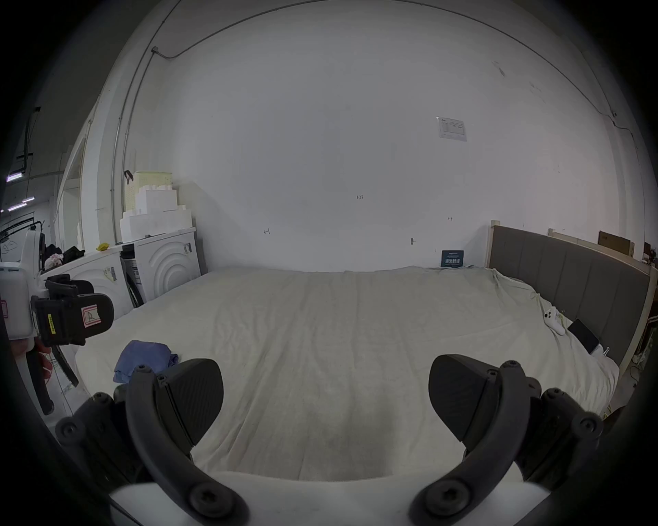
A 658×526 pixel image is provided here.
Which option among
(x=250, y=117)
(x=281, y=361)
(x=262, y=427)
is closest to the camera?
(x=262, y=427)

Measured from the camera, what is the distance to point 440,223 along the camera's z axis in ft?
3.751

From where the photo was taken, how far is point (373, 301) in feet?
2.578

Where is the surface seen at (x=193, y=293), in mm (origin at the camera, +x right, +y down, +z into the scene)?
(-729, 162, 874)

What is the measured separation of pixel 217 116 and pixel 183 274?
128.4 centimetres

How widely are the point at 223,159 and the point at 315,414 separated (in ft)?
5.330

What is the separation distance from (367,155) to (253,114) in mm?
900

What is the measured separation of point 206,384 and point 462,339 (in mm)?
650

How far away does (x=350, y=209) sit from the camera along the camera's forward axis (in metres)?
1.207

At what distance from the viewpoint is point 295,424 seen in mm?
292

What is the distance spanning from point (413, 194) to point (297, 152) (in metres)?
0.809

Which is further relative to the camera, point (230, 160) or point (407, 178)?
point (230, 160)

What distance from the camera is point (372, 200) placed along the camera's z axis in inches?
46.18

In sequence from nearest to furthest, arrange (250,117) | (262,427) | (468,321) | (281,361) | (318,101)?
(262,427) < (281,361) < (468,321) < (318,101) < (250,117)

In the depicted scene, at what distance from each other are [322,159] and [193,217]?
3.856ft

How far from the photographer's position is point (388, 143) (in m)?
1.058

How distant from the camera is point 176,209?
44.15 inches

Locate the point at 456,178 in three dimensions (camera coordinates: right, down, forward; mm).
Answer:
(850, -569, 1047)

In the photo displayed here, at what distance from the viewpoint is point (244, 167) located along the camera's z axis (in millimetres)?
1216

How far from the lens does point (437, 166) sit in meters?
1.049

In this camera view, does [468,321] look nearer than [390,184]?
Yes

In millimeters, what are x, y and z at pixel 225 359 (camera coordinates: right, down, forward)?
(-291, 270, 455)

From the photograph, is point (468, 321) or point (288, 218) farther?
point (288, 218)
